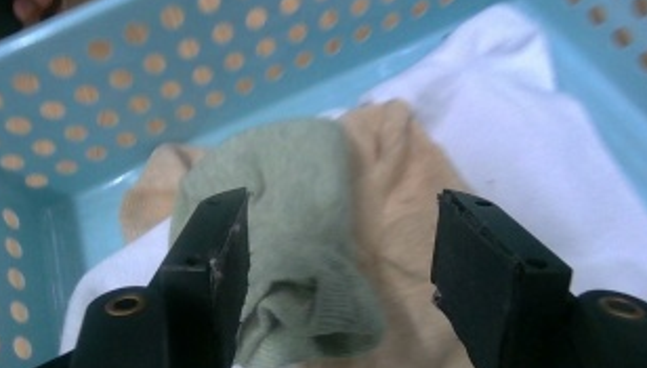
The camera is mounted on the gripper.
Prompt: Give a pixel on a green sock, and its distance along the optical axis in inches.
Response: <295, 238>, 5.4 inches

